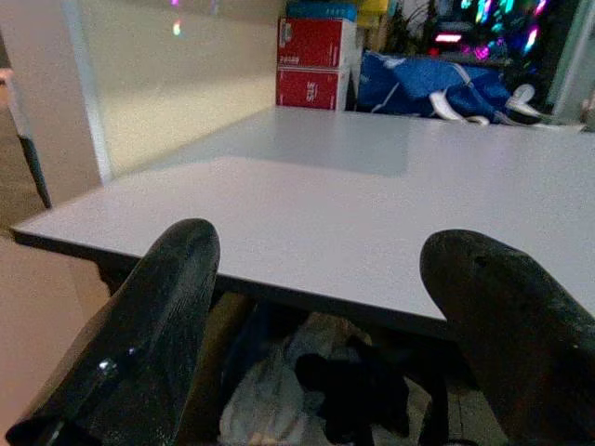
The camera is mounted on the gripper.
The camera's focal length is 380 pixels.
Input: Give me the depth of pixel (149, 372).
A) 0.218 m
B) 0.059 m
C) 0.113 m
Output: B
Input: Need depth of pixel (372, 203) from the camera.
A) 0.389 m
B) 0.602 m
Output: A
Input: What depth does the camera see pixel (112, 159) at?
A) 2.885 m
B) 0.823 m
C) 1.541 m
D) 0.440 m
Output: D
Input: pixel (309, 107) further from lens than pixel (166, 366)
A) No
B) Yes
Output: B
